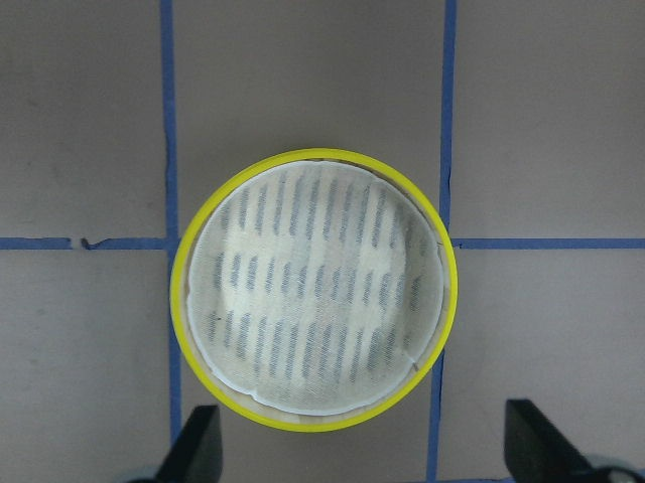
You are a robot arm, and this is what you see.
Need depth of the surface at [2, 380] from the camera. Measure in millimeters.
roughly 388 mm
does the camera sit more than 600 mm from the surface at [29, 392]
nope
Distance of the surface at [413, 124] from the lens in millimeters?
roughly 380 mm
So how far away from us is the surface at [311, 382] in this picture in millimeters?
roughly 376 mm
